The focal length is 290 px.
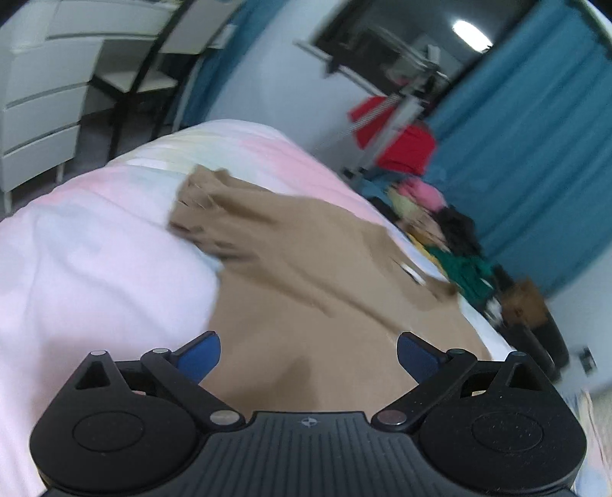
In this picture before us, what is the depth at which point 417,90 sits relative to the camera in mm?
795

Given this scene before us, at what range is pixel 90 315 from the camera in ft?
0.50

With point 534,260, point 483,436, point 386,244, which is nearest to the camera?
point 483,436

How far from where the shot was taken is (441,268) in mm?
1149

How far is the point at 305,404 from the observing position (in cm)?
21.5

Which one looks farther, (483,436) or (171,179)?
(171,179)

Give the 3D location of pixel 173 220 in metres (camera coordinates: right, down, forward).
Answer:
(-0.121, -0.040, 0.231)

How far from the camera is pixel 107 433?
0.145ft

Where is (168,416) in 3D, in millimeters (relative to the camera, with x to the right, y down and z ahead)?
(-34, 36, 55)

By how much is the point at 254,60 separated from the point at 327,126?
589mm

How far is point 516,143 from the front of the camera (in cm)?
116.2

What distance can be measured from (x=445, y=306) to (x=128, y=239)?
502 millimetres

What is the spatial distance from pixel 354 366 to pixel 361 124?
0.97 metres

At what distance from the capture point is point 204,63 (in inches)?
47.56

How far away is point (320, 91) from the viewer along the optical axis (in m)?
1.33

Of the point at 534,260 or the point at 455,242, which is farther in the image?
the point at 534,260

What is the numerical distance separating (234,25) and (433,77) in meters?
1.07

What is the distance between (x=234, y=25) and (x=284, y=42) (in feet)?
0.96

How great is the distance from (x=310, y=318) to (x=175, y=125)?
5.225ft

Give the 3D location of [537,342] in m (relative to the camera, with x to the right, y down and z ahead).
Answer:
(1.108, 0.375, 1.026)

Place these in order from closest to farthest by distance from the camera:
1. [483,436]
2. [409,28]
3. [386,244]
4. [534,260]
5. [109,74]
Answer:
1. [483,436]
2. [386,244]
3. [109,74]
4. [409,28]
5. [534,260]

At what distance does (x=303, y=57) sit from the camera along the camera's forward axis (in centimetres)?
124.7

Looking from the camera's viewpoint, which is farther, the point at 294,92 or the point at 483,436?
the point at 294,92
